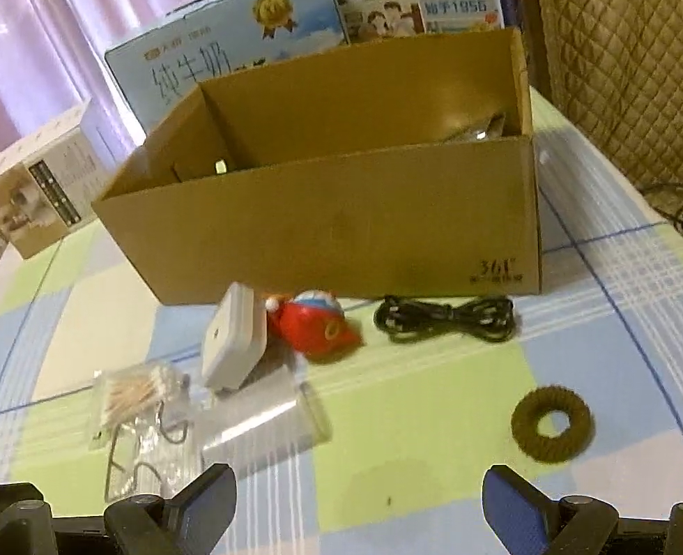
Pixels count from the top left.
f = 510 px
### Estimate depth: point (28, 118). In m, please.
1.46 m

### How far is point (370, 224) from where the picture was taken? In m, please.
0.34 m

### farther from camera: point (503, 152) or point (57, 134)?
Point (57, 134)

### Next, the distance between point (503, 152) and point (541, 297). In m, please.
0.12 m

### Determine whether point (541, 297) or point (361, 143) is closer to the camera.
Point (541, 297)

